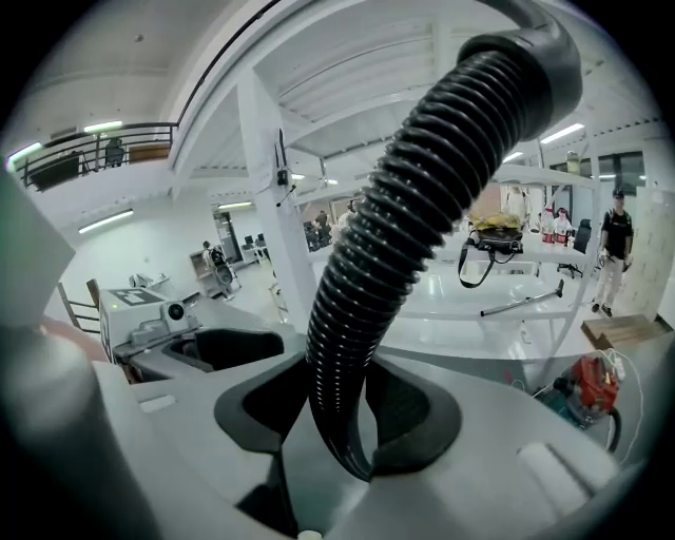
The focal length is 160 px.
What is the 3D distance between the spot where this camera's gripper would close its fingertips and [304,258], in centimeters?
118.2

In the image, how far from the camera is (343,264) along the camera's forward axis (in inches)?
2.71

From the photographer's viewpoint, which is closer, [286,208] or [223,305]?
[286,208]

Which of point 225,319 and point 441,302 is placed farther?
point 225,319

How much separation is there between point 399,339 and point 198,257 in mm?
4383

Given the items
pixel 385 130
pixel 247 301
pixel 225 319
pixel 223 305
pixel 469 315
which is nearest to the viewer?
pixel 469 315

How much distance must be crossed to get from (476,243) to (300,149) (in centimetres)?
135.7

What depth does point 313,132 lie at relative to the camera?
2.666 ft

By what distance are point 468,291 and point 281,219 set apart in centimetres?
147.0

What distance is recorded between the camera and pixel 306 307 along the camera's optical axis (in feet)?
4.304

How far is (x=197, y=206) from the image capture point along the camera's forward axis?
3.029 meters

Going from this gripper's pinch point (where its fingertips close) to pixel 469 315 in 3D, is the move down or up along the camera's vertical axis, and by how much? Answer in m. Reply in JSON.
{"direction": "down", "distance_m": 0.205}

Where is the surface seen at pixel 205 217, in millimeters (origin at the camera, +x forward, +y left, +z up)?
(3237, 3356, 1413)

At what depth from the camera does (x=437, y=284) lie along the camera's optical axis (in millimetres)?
1209

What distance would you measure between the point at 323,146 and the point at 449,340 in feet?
6.405

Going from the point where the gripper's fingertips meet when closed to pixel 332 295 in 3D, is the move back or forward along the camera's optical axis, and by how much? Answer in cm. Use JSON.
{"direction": "back", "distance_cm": 3.4}

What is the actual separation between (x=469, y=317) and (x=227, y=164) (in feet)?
14.009

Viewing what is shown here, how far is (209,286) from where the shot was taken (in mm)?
3293

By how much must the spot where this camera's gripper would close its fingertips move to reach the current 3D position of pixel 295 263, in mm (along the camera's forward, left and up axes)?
(1085, 312, 132)

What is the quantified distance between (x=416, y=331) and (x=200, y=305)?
364.5cm

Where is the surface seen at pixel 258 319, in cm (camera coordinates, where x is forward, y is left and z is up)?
(184.2, 98.5, -57.1)

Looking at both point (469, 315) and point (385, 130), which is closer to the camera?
point (469, 315)

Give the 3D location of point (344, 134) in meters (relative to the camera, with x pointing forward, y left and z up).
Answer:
(0.937, -0.049, 1.005)

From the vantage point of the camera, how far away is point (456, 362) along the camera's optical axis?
0.857m

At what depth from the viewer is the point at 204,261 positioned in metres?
3.214

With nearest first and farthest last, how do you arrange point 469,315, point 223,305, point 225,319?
point 469,315 → point 225,319 → point 223,305

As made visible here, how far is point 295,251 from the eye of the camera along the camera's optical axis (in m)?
1.176
